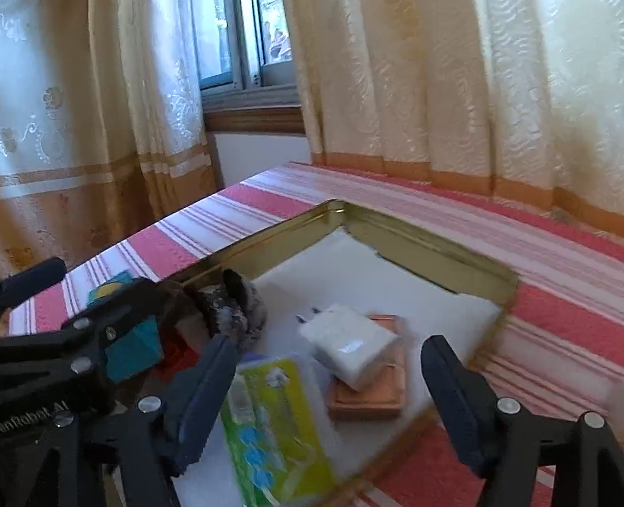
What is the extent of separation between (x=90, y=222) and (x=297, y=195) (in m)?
0.827

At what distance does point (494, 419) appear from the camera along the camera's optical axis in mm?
65

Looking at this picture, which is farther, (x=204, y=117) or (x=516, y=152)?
(x=204, y=117)

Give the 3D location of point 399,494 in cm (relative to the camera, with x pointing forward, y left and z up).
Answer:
(12.9, -4.4, -12.7)

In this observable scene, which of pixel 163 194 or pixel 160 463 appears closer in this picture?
pixel 160 463

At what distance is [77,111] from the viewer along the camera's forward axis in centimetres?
74.8

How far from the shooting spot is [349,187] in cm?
47.8

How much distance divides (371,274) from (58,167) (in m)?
0.999

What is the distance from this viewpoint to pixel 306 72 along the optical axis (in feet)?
1.612

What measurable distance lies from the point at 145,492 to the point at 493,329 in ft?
0.581

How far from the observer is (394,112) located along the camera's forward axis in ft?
1.392

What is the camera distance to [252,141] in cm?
77.0

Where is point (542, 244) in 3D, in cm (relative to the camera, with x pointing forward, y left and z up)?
(29.5, -25.9, 1.1)

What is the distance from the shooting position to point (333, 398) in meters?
0.164

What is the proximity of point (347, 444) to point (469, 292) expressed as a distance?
0.149m

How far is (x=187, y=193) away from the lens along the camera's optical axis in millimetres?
864

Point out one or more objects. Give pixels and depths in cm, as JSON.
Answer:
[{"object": "green blister pack", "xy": [279, 434], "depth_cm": 12.9}, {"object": "copper-coloured flat box", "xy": [368, 392], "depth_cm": 16.5}, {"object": "striped bedspread", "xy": [586, 282], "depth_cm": 23.2}]

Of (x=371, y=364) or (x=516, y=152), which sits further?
(x=516, y=152)
